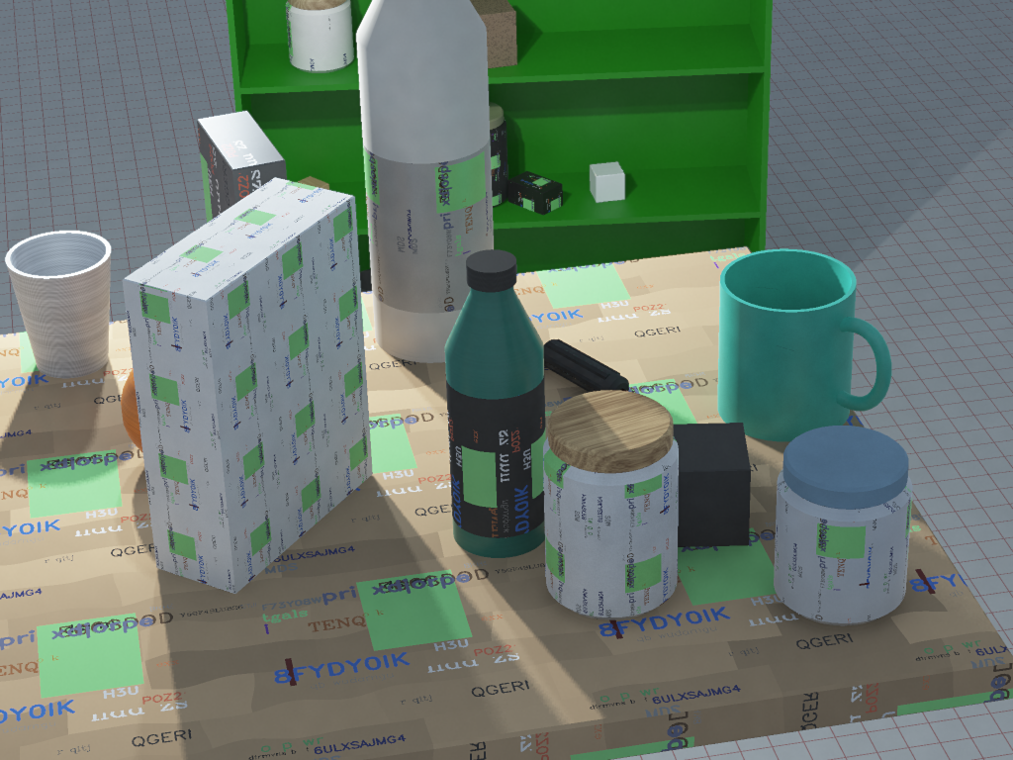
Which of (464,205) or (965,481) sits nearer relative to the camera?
(464,205)

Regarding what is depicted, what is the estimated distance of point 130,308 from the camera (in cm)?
140.9

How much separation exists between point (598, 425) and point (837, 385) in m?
0.26

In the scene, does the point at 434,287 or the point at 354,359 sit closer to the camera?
the point at 354,359

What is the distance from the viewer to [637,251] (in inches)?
141.75

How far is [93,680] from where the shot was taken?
140.5 centimetres

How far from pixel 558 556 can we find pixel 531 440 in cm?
7.9

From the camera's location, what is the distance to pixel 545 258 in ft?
11.81

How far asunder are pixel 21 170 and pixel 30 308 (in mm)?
2519

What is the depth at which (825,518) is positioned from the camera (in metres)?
1.39

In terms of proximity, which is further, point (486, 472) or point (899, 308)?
point (899, 308)

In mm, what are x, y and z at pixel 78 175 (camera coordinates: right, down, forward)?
(-725, -346, 4109)

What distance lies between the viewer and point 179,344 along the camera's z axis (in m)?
1.40

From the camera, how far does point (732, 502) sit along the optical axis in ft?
4.89

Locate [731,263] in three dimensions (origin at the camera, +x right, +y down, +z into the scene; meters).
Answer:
(0.151, -0.078, 1.624)

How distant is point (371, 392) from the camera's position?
1684 millimetres

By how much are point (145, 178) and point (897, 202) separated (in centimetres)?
125.5
